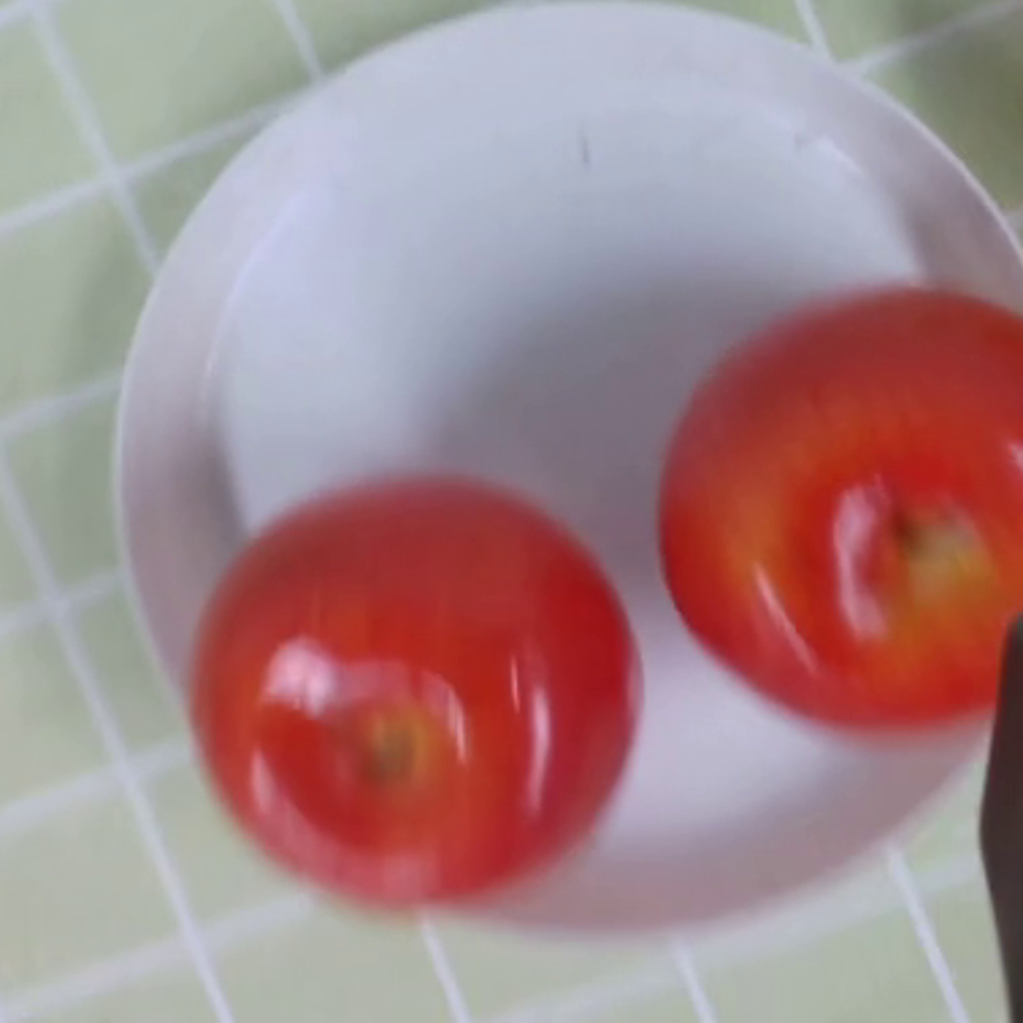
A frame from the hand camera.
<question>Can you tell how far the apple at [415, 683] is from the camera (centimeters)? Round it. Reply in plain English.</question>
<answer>The apple at [415, 683] sits 27 cm from the camera.</answer>
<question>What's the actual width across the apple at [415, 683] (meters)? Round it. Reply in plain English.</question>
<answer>To fit around the apple at [415, 683], the fingers should spread 0.08 m.</answer>
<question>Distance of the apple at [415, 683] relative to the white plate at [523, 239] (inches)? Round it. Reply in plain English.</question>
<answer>The distance of the white plate at [523, 239] from the apple at [415, 683] is about 4 in.</answer>
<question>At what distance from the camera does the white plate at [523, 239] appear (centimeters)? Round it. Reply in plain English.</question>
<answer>In camera coordinates, the white plate at [523, 239] has a depth of 34 cm.</answer>
